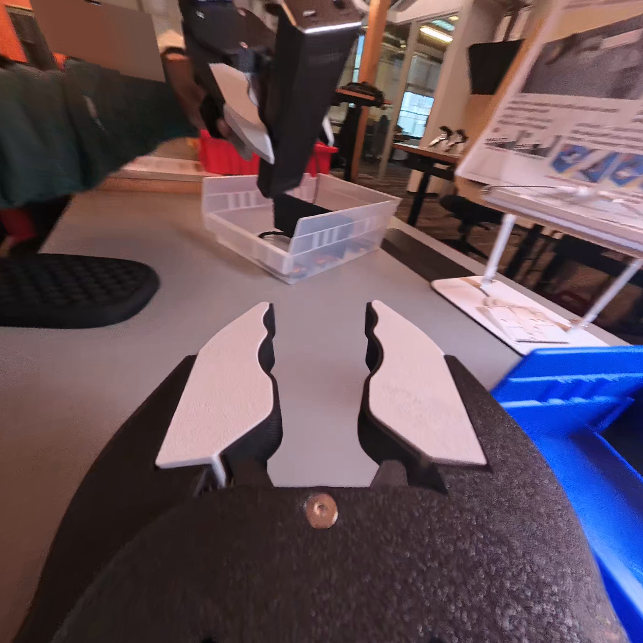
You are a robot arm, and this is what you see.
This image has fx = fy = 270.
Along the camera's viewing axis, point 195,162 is 86.4cm out.
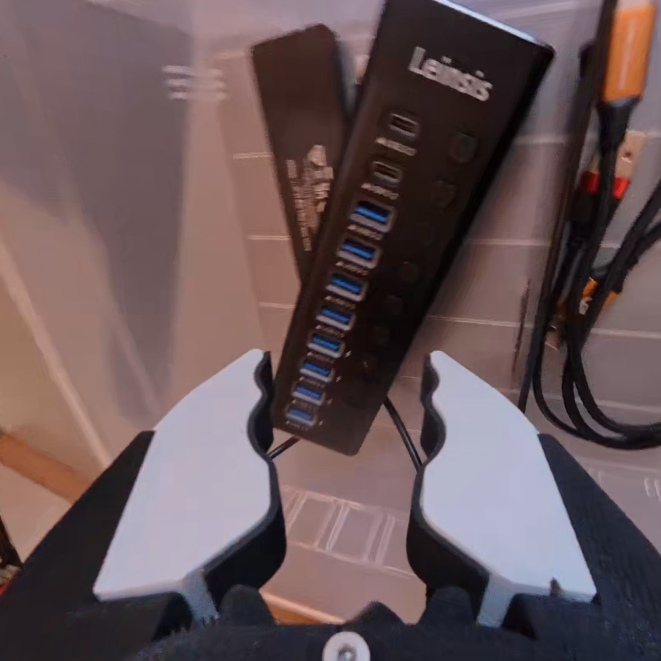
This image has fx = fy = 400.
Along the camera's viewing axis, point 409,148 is 13.4cm out.
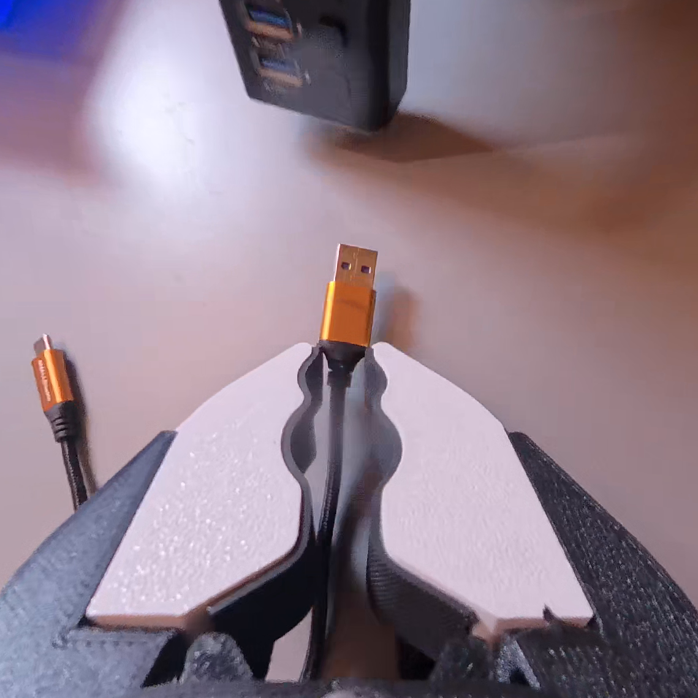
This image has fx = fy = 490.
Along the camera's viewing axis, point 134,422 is 16.6cm out.
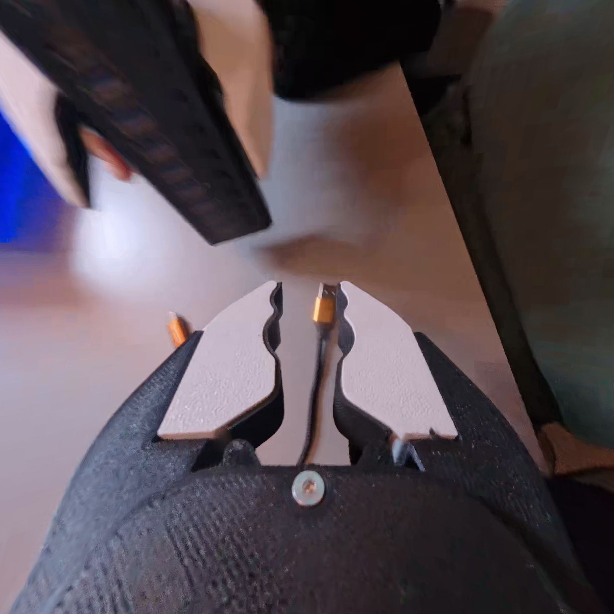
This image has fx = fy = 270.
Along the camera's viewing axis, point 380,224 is 21.6cm out.
